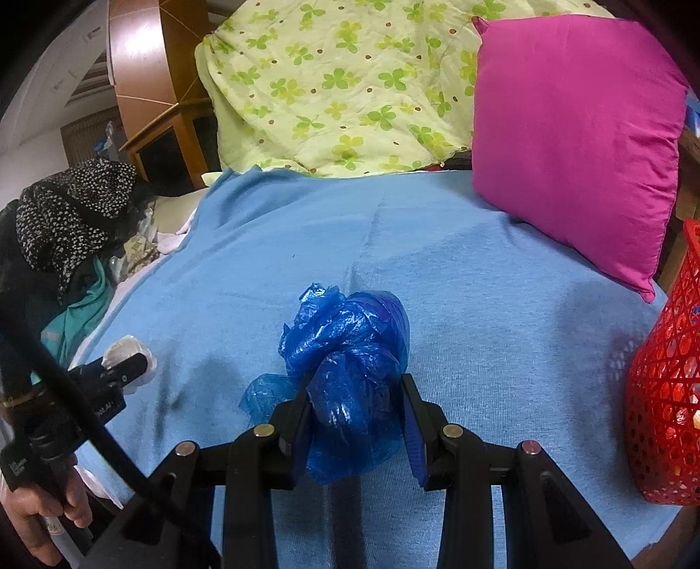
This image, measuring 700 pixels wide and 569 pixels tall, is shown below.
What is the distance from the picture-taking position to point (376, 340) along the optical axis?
140mm

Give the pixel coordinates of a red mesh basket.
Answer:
(665, 394)

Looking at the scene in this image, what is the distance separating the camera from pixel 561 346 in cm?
18.5

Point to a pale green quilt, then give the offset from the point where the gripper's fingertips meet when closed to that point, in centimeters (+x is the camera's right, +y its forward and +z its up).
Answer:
(333, 88), offset (-7.6, 57.6, 80.8)

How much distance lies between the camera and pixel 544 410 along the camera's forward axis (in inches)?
5.93

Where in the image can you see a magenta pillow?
(573, 140)

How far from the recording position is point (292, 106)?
2.426 feet

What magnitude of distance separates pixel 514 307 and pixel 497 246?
0.104 meters

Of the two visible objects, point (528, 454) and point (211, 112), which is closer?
point (528, 454)

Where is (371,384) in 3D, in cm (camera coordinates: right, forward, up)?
(0.8, 11.9, -3.4)

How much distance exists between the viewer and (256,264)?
381 millimetres

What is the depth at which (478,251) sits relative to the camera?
0.294 meters

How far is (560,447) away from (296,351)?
0.625 feet

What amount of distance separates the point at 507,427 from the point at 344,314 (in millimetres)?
137

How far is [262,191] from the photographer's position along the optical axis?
60.5 cm

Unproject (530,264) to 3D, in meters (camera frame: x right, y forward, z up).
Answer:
(0.211, 0.269, 0.053)

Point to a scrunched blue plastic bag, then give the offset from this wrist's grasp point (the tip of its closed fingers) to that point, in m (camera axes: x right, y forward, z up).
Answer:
[350, 363], offset (-0.003, -0.004, 0.011)

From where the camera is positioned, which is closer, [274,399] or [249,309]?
[274,399]

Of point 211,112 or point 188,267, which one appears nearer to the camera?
point 188,267

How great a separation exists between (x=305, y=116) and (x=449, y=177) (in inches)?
21.89

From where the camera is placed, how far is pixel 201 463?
0.212ft
